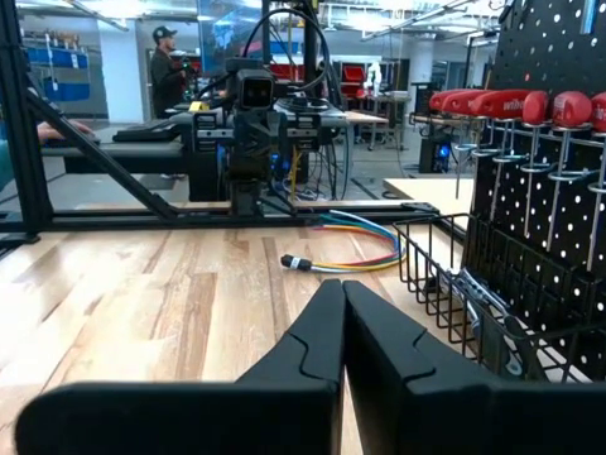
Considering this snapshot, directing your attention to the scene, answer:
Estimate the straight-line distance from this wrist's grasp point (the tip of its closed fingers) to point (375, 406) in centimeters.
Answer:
3.7

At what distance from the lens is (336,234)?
730 mm

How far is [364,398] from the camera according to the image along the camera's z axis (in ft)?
0.269

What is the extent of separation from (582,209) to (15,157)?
2.568 ft

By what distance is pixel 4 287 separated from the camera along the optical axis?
1.689 ft

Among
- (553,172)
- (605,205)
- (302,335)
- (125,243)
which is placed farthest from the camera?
(125,243)

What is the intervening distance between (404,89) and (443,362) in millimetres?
5054

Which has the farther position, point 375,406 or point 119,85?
point 119,85

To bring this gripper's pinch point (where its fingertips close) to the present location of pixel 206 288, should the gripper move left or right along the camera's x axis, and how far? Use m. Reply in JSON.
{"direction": "left", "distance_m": 0.136}

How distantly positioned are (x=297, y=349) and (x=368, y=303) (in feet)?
0.083

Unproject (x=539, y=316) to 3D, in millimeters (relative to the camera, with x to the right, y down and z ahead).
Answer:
(231, 87, 393)

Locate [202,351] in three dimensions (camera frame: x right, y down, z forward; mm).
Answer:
(-99, 123, 401)

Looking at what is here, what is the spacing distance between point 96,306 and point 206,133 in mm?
266

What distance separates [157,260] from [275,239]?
0.198m

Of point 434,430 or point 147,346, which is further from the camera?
point 147,346

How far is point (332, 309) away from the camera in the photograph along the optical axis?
0.085 metres

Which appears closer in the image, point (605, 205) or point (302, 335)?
point (302, 335)

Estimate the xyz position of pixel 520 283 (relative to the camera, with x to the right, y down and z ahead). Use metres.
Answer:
(0.226, 0.058, 0.419)

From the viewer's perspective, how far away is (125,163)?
1042 mm

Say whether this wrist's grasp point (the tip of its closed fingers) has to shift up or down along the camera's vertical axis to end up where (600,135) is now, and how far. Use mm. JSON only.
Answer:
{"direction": "up", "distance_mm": 92}

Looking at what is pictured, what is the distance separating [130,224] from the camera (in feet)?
2.415

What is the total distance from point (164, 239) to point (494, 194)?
1.679 feet

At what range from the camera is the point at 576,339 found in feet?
1.068

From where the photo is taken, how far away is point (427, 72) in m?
4.717

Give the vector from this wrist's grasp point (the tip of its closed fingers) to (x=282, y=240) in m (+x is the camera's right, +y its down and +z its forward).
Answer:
(-0.047, 0.004, 0.588)

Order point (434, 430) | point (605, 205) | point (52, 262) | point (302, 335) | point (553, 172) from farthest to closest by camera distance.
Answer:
point (52, 262)
point (553, 172)
point (605, 205)
point (302, 335)
point (434, 430)

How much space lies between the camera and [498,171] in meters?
0.451
